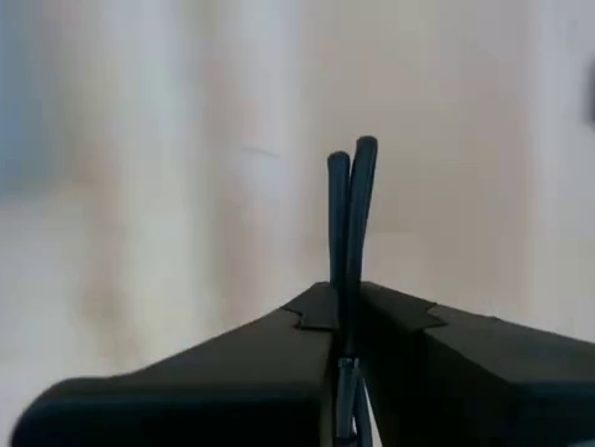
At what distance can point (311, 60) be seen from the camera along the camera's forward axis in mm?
157

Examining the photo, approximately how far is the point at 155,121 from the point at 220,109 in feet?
0.09

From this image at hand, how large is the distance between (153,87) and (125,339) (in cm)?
11.5

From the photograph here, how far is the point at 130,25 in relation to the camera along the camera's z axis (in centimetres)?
16.2

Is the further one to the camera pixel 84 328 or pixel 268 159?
pixel 84 328

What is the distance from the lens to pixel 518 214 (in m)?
0.16

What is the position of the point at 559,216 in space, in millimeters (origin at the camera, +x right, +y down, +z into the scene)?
(104, -3, 157)

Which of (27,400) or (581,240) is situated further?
(27,400)

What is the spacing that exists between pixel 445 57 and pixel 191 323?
0.505 ft

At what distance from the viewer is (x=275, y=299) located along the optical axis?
177mm

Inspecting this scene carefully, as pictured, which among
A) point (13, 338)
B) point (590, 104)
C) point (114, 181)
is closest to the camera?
point (590, 104)

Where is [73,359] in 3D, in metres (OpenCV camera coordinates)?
(-0.108, 0.066, 0.194)

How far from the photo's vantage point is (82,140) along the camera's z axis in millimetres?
173

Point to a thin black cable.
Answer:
(351,212)

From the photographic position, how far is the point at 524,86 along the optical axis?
150mm

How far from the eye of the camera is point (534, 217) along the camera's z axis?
0.520 ft

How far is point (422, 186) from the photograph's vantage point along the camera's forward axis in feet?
0.53

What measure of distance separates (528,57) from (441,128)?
4.0 cm
